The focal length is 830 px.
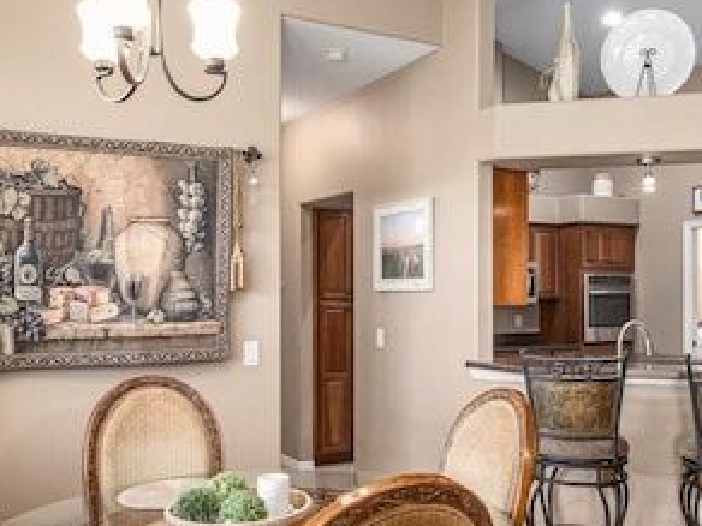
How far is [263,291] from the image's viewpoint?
3910 millimetres

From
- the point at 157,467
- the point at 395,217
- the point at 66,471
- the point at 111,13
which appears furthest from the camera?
the point at 395,217

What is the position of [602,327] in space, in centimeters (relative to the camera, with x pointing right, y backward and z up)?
(231, -750, -60)

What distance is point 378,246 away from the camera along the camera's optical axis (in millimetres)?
5143

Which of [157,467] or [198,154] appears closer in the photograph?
[157,467]

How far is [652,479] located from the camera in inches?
152

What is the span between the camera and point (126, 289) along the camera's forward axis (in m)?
3.57

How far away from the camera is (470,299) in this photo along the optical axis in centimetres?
429

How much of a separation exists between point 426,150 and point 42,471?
102 inches

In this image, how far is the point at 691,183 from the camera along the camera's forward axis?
283 inches

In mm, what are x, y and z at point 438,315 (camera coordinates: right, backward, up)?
(488, -4546, -295)

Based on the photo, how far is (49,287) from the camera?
11.2ft

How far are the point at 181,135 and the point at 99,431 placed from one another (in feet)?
4.78

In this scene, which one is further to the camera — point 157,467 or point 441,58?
point 441,58

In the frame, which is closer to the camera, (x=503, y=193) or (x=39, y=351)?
(x=39, y=351)

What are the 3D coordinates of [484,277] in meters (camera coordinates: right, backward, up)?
(0.69, -4.26, -0.08)

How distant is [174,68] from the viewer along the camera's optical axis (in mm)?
3741

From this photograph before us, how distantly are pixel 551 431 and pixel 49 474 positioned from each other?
6.96ft

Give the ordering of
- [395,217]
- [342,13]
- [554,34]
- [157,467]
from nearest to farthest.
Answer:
[157,467]
[342,13]
[395,217]
[554,34]

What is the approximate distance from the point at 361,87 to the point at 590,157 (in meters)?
1.78

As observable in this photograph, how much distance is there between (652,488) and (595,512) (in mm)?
300

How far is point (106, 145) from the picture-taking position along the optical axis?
355cm

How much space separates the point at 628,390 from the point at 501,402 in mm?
1543
